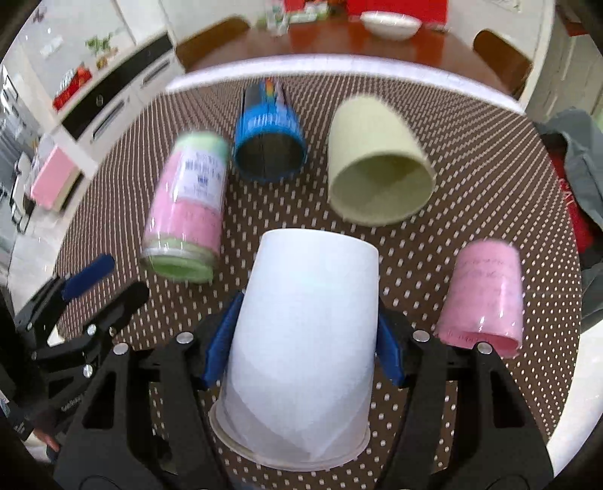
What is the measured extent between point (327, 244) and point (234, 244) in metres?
0.14

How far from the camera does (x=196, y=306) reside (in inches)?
7.21

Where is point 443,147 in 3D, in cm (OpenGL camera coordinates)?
(16.4, 9.9, -22.1)

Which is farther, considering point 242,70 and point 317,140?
point 242,70

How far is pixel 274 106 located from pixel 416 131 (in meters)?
0.17

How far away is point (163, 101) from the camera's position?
0.40 metres

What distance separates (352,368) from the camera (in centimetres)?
7.6

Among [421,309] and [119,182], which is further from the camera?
[119,182]

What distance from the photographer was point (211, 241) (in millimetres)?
166

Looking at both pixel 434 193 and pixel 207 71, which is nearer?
pixel 434 193

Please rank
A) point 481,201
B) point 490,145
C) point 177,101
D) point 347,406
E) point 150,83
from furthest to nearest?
point 150,83, point 177,101, point 490,145, point 481,201, point 347,406

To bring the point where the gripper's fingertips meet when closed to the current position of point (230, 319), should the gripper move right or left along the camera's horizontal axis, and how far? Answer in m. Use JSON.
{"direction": "left", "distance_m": 0.033}

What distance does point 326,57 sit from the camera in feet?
1.19

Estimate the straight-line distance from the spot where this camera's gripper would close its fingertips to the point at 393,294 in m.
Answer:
0.08

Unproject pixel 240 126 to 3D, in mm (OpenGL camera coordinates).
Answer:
(-57, 97, -193)

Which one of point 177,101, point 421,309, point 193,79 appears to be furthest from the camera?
point 193,79

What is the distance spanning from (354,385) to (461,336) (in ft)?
0.32

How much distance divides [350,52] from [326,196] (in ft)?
1.27

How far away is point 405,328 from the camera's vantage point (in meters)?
0.08

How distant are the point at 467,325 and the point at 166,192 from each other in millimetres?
230

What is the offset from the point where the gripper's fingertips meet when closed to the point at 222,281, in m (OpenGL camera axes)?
(-0.071, -0.006, -0.062)

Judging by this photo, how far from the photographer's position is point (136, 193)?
0.870 feet

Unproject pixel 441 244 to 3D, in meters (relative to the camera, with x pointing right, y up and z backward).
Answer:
(0.120, -0.010, -0.175)

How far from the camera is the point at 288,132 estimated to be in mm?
184

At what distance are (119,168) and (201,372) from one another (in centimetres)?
41.2

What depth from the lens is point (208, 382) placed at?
0.201 ft

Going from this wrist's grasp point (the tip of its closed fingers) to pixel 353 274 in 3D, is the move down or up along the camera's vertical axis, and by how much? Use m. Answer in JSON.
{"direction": "up", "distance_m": 0.020}
